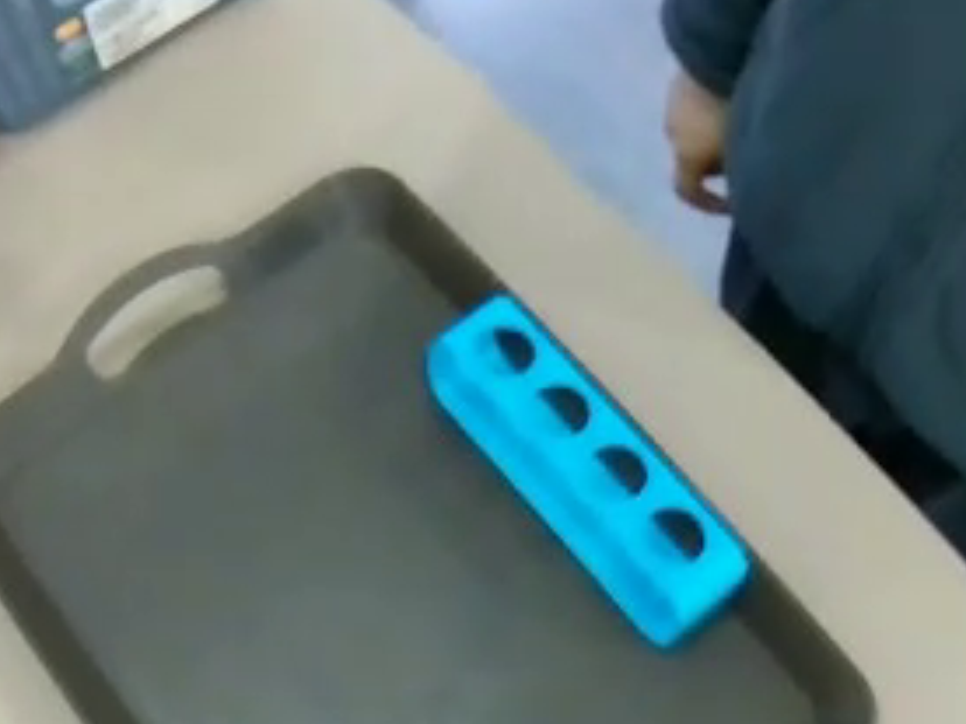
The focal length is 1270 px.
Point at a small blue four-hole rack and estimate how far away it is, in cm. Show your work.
Position in the image: (589, 470)
Edge pixels: (451, 324), (715, 614)
Size in the image = √((715 − 451)² + (614 − 324)²) = 392 px
Physical size ≈ 17.5 cm
Depth = focal length × physical size / size in the image = 1270 × 17.5 / 392 = 56.7 cm
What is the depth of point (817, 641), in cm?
53.9
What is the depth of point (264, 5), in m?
0.73
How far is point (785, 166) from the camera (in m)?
0.62
